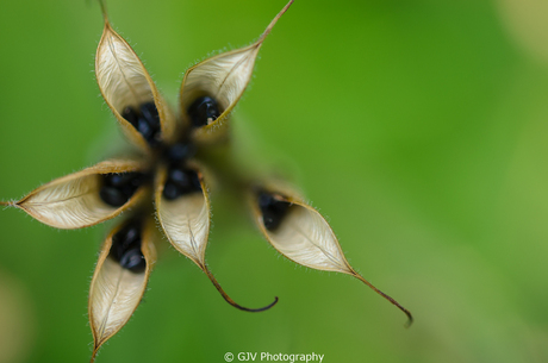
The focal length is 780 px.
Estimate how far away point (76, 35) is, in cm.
10.5
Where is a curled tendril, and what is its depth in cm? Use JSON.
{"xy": [231, 300], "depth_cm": 7.8}
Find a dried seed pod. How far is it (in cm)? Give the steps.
Location: (303, 235)
Opposite edges: (250, 193), (411, 321)
Span in the image = √((411 - 250)² + (321 - 193)²) = 206 px
True span ≈ 2.3 cm
Depth = focal length × true span / span in the image = 780 × 2.3 / 206 = 8.7 cm
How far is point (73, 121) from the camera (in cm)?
10.6
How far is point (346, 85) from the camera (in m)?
0.115
